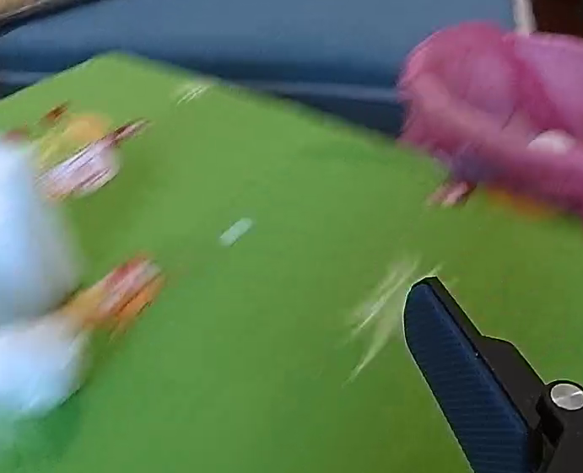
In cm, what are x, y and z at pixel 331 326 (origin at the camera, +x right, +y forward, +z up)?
(1.9, 23.8, -4.2)

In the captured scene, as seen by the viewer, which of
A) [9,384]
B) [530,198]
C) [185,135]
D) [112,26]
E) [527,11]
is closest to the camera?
[9,384]

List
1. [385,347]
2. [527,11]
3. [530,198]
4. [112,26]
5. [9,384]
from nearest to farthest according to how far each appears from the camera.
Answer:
[9,384] → [385,347] → [530,198] → [112,26] → [527,11]

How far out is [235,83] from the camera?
897 mm

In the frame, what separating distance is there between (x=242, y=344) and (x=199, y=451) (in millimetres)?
56

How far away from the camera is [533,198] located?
297 millimetres

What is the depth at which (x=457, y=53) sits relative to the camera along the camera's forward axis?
16.67 inches

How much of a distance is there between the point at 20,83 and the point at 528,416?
129.8cm

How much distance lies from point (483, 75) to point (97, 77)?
0.375 meters

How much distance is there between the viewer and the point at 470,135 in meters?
0.311

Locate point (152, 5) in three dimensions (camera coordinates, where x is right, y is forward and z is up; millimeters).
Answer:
(-320, 1110, 543)

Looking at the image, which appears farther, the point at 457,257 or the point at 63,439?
the point at 457,257

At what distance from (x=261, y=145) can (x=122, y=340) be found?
0.583ft

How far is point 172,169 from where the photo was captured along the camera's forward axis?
342 mm

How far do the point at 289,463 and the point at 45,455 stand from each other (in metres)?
0.098

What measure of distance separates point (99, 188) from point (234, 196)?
0.306ft

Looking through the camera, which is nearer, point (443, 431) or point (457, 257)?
point (443, 431)

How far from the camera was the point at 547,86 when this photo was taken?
45.0cm

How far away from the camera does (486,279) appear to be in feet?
0.829

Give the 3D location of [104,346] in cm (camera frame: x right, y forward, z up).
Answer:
(-8.5, 22.9, -5.4)

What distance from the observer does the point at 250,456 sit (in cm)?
19.0

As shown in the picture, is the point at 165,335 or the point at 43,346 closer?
the point at 43,346

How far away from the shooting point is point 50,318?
24.1cm
